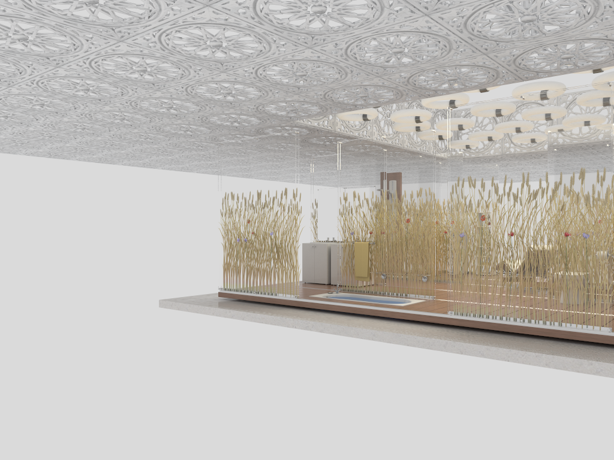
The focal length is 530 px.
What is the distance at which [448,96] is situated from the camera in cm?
783

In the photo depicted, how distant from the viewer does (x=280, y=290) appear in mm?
8420

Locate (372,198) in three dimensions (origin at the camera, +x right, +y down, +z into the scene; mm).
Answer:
(1078, -522, 8810)

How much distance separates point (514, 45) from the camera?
16.4 ft

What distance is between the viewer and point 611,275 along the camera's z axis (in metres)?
5.55

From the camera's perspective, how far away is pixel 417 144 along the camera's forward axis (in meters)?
8.29

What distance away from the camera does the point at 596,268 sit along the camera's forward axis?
5.58 meters

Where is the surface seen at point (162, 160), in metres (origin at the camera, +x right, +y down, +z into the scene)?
(-3.61, -1.74, 13.26)

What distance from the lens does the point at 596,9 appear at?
4161 millimetres

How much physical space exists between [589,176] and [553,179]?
0.36 m

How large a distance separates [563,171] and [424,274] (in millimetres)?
2934

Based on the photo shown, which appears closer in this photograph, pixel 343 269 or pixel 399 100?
pixel 399 100

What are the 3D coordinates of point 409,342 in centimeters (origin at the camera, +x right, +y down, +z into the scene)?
(120, 132, 623)

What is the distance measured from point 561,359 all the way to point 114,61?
17.6 feet

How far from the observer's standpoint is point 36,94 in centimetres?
676

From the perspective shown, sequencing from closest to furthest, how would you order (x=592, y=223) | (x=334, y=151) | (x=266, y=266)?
(x=592, y=223), (x=266, y=266), (x=334, y=151)

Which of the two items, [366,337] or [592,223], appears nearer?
[592,223]

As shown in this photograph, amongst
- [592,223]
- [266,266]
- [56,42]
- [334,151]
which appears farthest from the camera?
[334,151]

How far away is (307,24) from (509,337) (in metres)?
4.08

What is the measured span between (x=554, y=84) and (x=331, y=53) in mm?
3769

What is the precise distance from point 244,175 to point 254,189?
13.0 inches

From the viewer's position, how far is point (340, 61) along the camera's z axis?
17.8ft

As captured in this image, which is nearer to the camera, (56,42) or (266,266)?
(56,42)
